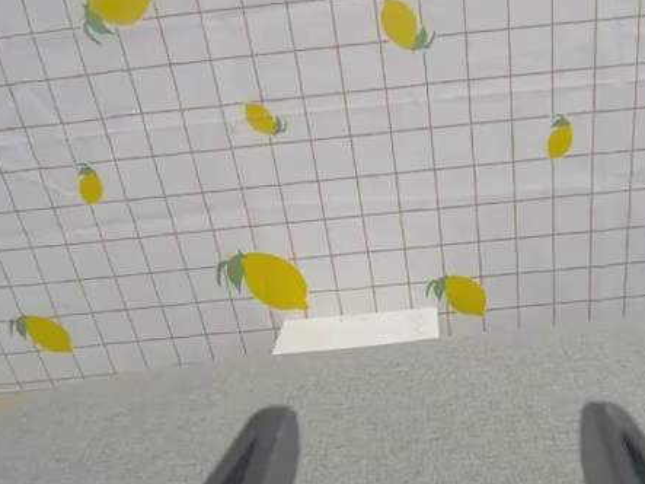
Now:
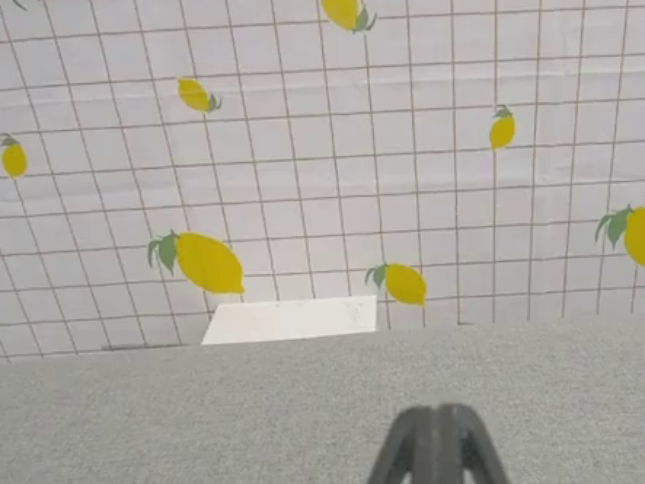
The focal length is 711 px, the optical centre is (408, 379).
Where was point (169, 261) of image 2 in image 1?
[237, 280]
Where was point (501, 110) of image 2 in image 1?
[559, 119]
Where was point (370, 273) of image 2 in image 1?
[431, 285]
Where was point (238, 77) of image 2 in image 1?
[302, 100]
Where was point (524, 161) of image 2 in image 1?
[582, 169]
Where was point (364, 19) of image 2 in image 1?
[423, 37]
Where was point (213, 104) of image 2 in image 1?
[278, 126]
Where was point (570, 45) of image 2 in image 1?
[626, 53]
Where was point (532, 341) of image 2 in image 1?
[618, 338]
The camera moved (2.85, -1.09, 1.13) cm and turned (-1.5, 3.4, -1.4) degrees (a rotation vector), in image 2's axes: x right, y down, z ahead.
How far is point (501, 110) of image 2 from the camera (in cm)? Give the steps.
Match in image 1: (559, 119)
Lens distortion: small
Corrected for the turn = (559, 119) rotated by (1.5, -3.4, 1.4) degrees = (523, 104)
Shift in x = 523 - 501 = 22 px
Pixels from centre = 523 - 408 = 115 px
Depth = (focal length · move right - pixels from centre · move ahead) / shift = (711 · 2.85 - 115 · 1.13) / 22 = (2026.35 - 129.95) / 22 = 1896.4 / 22 = 86.2 cm
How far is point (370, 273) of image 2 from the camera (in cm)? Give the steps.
Match in image 1: (431, 285)
Lens distortion: small
Corrected for the turn = (431, 285) rotated by (1.5, -3.4, 1.4) degrees = (391, 266)
Shift in x = 391 - 370 = 21 px
Pixels from centre = 391 - 408 = -17 px
Depth = (focal length · move right - pixels from centre · move ahead) / shift = (711 · 2.85 - (-17) · 1.13) / 21 = (2026.35 - (-19.21)) / 21 = 2045.56 / 21 = 97.4 cm
